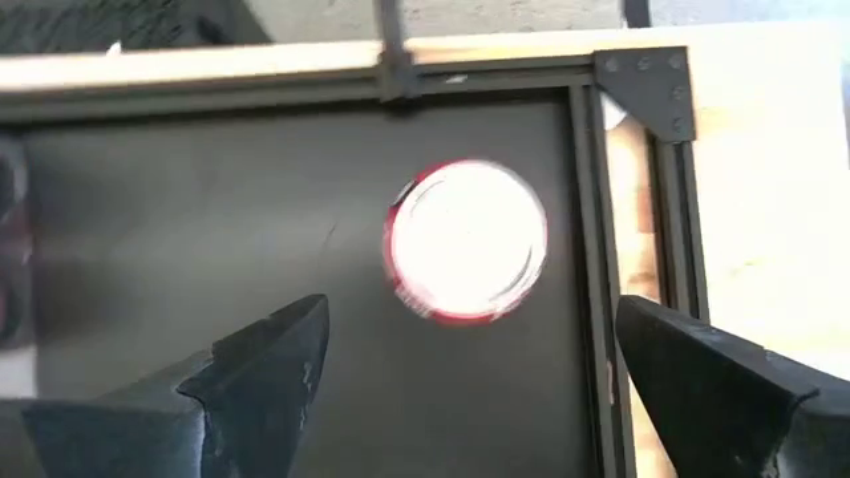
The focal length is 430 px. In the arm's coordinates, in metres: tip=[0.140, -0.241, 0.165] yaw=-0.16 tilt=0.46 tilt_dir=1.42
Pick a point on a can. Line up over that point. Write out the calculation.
Can: at (466, 242)
Where the gripper would land: (460, 305)
Gap right in the picture: about 0.001 m
Gap up in the picture: about 0.023 m
Picture right, in the arm's axes = (cos(yaw), sin(yaw)) = (cos(-0.16), sin(-0.16)) = (0.987, -0.159)
Picture up, in the arm's axes = (-sin(yaw), cos(yaw)) = (0.159, 0.987)
Move = gap right * picture right + gap up * picture up = 0.001 * (0.987, -0.159) + 0.023 * (0.159, 0.987) = (0.005, 0.023) m
New position = tip + move = (0.140, -0.241) + (0.005, 0.023) = (0.145, -0.218) m
Distance to move = sqrt(0.005^2 + 0.023^2) = 0.024 m
Lined up before moving (within 0.02 m)? 0.024 >= 0.02, so no
